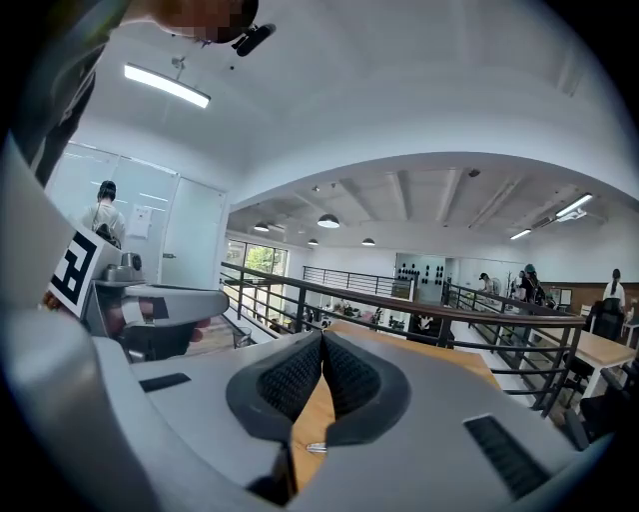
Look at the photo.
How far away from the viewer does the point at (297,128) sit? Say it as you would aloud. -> six feet
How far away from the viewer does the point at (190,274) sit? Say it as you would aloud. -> seven feet
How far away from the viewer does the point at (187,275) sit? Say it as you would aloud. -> seven feet
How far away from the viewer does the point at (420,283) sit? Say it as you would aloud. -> twenty-one feet
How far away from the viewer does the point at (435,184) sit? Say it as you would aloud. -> eleven feet
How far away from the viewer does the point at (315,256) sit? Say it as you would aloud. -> twenty-nine feet
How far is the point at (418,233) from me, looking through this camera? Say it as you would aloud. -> nineteen feet
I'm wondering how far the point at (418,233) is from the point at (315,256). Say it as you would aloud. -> eighteen feet
